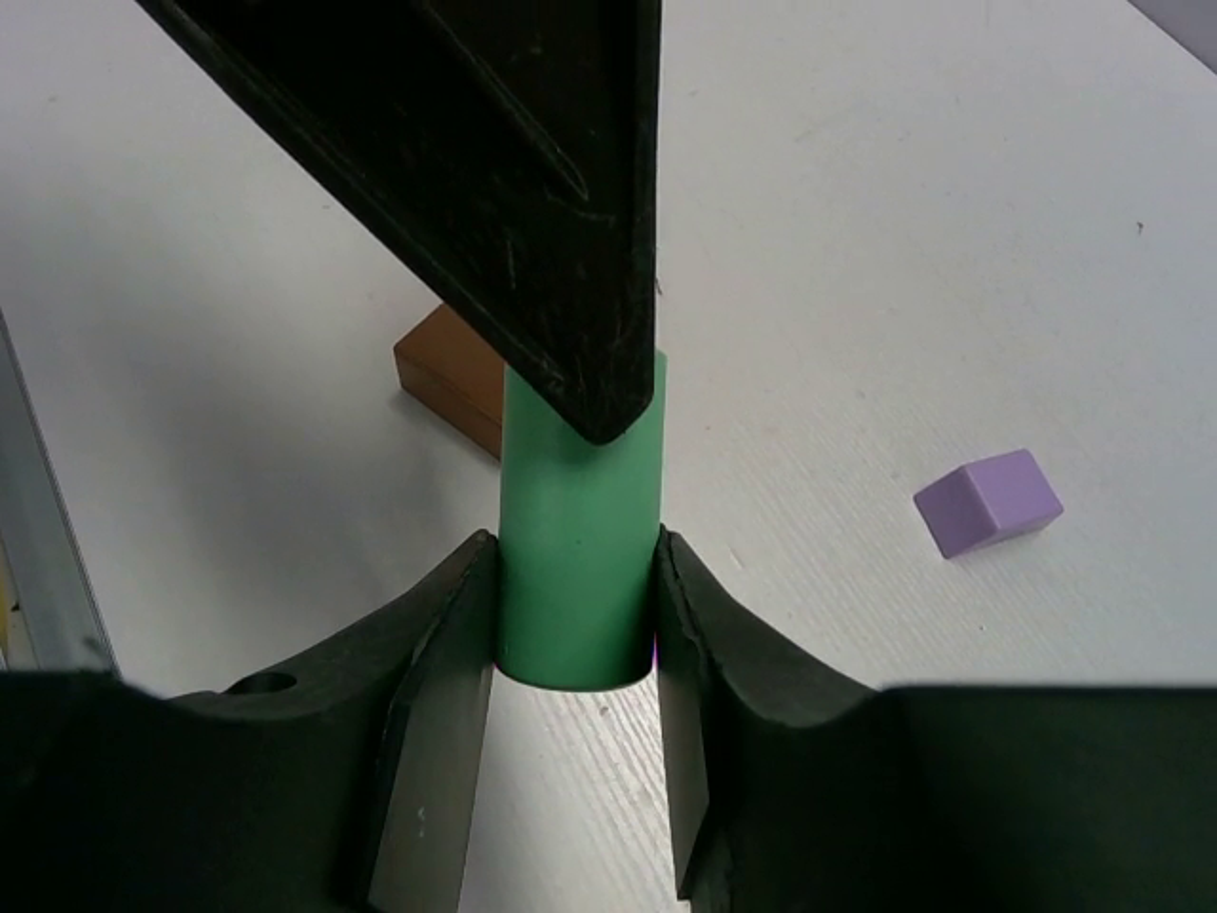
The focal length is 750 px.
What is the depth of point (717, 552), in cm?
29.0
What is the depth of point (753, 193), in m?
0.38
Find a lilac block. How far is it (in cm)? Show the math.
Pixel: (985, 505)
Edges: (929, 533), (1045, 475)
Apparent size = sqrt((1045 - 929)^2 + (533 - 475)^2) = 130 px
Real size ≈ 5.0 cm
Depth = focal length * real size / apparent size = 750 * 5.0 / 130 = 28.8 cm
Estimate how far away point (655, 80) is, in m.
0.10
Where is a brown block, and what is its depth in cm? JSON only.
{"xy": [447, 381], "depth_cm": 27.5}
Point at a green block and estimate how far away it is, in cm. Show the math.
Pixel: (580, 516)
Edges: (500, 517), (658, 523)
Apparent size = sqrt((658 - 500)^2 + (523 - 517)^2) = 158 px
Real size ≈ 2.8 cm
Depth = focal length * real size / apparent size = 750 * 2.8 / 158 = 13.3 cm
